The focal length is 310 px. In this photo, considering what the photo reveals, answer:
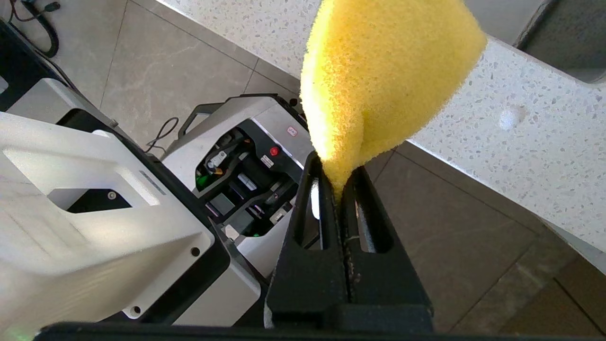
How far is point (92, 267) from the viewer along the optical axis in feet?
0.562

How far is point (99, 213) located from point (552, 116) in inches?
13.58

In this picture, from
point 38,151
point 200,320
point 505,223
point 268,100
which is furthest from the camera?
point 505,223

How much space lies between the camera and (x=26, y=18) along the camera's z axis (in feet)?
4.440

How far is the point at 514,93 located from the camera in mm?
235

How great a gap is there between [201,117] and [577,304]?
1340mm

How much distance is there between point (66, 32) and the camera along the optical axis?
1348mm

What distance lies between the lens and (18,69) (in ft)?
1.185

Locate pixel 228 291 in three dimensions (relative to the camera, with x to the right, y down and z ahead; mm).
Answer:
(-87, 138, 350)

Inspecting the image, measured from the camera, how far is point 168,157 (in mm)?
1044

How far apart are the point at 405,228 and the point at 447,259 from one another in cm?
19.1

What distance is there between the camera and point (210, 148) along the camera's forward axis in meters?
1.012

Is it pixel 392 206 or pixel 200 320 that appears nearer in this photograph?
pixel 200 320

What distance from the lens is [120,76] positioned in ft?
4.341

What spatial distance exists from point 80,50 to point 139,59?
1.043 feet

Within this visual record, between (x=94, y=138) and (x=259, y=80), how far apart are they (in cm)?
91.4

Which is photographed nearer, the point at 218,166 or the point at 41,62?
the point at 41,62

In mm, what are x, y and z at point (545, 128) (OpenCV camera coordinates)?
(189, -33, 236)

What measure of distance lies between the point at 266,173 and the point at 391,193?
0.474 meters

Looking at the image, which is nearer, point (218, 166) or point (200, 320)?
point (200, 320)

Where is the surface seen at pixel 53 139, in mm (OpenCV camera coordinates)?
(-203, -26, 246)

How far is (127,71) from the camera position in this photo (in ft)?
4.295

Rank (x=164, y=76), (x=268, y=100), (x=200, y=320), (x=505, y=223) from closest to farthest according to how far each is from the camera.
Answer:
(x=200, y=320) → (x=268, y=100) → (x=505, y=223) → (x=164, y=76)
